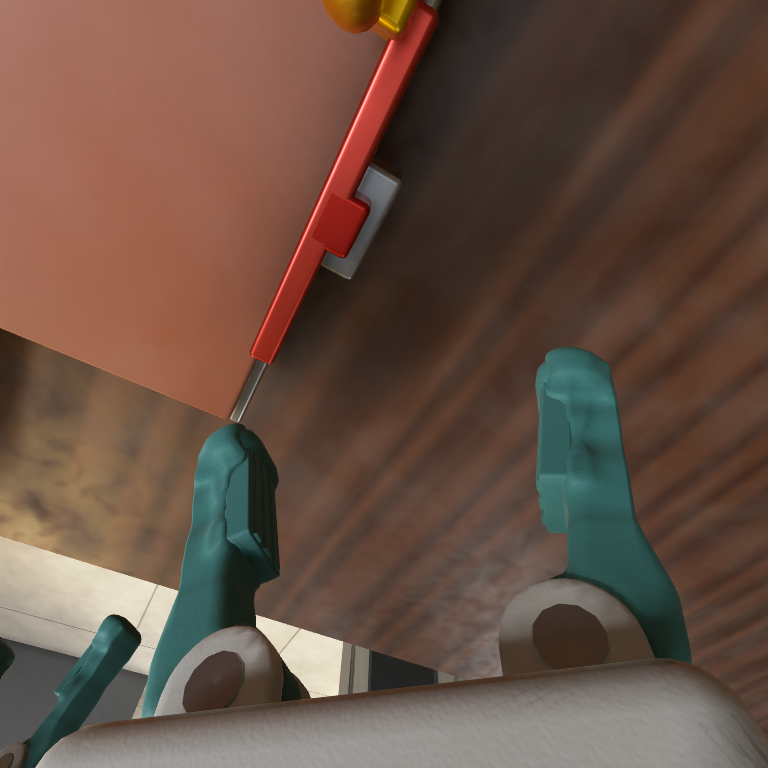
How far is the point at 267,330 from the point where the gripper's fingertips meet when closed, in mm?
57

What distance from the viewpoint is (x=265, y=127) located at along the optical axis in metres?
0.138

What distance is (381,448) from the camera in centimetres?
29.1

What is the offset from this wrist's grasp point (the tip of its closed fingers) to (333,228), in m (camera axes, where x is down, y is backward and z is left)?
(-0.055, -0.010, 0.018)

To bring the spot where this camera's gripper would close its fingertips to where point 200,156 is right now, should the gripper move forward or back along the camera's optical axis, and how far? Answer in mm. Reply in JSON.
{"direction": "forward", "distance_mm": 20}

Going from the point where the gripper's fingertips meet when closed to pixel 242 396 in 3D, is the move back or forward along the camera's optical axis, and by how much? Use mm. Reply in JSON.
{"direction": "forward", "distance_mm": 77}

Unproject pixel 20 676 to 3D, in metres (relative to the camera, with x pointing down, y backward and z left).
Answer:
(1.238, -1.918, 1.538)

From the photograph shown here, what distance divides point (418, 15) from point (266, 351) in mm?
101

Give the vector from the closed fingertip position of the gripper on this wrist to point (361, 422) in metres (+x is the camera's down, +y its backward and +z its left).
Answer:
(0.014, -0.157, 0.017)

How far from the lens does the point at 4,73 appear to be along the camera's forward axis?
0.131 metres

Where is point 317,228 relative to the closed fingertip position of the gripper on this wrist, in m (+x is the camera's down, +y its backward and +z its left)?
(-0.055, -0.010, 0.023)

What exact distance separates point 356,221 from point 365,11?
0.055 meters

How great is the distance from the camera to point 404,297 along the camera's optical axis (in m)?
0.236

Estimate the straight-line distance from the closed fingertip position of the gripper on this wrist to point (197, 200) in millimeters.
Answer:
99

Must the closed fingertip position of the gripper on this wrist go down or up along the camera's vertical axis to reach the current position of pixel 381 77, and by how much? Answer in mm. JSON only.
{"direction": "up", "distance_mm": 86}

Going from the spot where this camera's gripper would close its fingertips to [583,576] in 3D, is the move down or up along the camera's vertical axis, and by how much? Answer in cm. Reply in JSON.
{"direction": "down", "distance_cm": 1.8}

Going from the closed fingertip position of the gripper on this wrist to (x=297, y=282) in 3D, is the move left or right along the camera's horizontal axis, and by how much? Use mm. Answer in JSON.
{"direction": "left", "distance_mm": 30}

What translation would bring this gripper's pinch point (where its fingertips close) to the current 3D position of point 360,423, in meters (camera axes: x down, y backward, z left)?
(0.015, -0.158, 0.018)

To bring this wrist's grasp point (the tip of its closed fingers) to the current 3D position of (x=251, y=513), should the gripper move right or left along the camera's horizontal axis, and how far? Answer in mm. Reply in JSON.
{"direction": "left", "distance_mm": 32}
